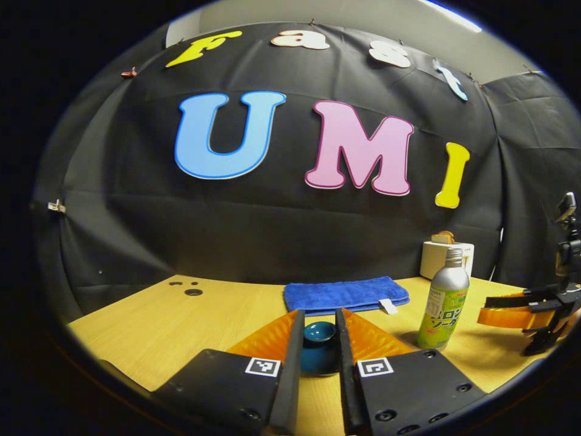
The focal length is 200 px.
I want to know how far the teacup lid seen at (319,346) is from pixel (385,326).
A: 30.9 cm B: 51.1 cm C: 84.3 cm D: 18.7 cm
A

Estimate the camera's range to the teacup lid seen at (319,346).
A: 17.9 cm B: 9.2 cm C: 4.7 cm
B

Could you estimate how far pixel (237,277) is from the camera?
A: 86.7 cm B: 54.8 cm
B

